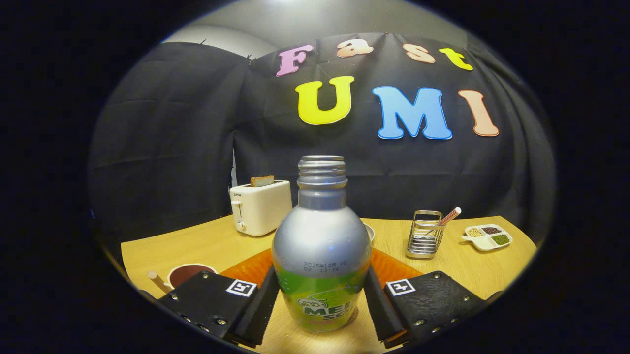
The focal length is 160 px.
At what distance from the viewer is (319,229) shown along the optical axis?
0.276 feet

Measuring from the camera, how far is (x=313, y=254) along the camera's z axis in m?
0.077

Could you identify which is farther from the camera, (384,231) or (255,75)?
(255,75)

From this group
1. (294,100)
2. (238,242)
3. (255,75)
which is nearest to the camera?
(238,242)

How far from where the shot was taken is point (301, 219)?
0.090 meters

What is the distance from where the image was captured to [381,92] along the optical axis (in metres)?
0.554

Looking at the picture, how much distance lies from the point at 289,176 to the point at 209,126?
0.660 m

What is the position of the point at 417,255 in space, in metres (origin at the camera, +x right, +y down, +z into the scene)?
(0.204, 0.171, 0.257)

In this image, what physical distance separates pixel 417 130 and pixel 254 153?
0.832 m

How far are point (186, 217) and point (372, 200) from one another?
989 millimetres

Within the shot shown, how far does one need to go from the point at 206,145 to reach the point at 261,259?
0.990m

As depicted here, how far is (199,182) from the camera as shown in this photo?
2.479ft

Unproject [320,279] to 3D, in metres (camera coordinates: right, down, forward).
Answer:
(0.001, 0.062, 0.075)

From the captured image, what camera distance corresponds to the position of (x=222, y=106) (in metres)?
0.830

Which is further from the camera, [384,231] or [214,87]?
[214,87]

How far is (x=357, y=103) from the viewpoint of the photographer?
60.6cm

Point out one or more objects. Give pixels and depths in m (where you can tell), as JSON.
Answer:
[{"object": "small metal cup", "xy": [369, 231]}, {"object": "short wooden stick", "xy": [158, 281]}, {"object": "white toaster", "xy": [260, 207], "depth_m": 0.434}, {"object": "wooden table", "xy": [206, 245], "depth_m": 0.332}, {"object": "silver bottle", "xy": [321, 235], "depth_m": 0.082}, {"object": "wire holder", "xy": [424, 234]}]

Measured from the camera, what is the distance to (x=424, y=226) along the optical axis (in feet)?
0.848
